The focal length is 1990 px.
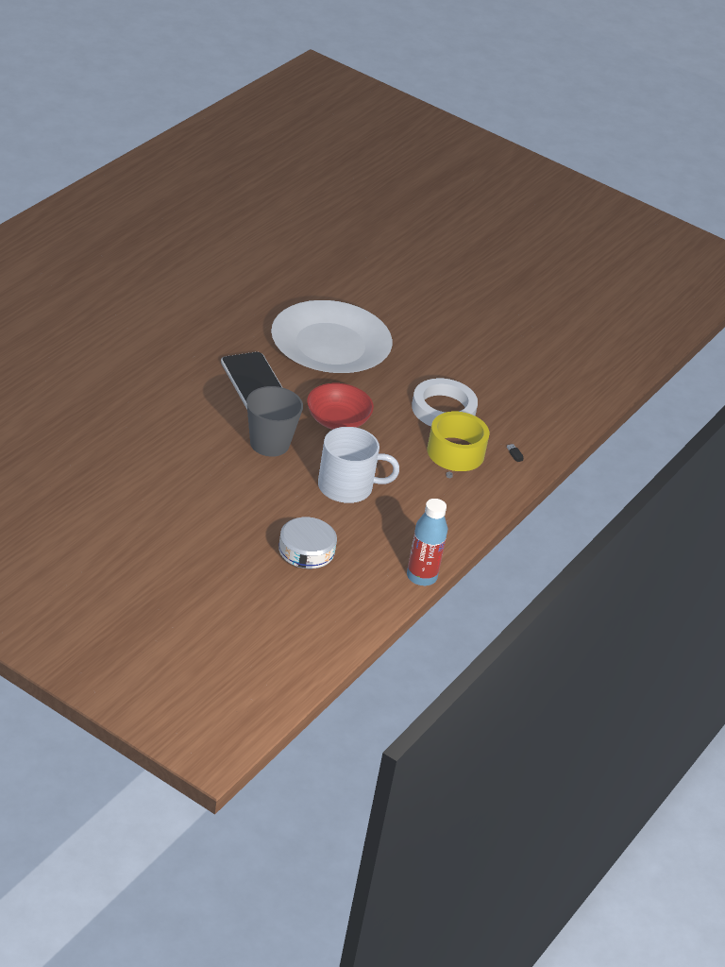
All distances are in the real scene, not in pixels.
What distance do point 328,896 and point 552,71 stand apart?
3332 millimetres

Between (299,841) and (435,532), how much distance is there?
1.069 meters

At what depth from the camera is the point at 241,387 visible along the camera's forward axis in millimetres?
3270

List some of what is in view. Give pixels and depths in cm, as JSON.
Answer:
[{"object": "mug", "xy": [351, 465], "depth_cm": 304.7}]

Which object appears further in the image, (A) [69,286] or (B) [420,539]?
(A) [69,286]

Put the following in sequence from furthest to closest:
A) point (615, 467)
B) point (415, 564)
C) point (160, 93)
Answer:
point (160, 93) → point (615, 467) → point (415, 564)

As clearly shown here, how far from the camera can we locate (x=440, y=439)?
3.170m

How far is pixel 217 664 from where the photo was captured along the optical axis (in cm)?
279.8

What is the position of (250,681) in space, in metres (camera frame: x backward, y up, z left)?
(-2.781, -0.276, 0.156)

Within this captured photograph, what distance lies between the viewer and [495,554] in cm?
445.5

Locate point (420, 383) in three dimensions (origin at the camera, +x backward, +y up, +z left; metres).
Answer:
(-3.315, 0.166, -0.097)

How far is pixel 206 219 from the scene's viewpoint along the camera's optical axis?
11.973ft

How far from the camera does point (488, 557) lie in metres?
4.445

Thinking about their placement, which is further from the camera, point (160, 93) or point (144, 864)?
point (160, 93)

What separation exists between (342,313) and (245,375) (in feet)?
0.831

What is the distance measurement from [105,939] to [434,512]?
3.769 feet

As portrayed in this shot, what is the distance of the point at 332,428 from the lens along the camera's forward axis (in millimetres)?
3204

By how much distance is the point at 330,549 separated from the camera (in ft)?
9.723
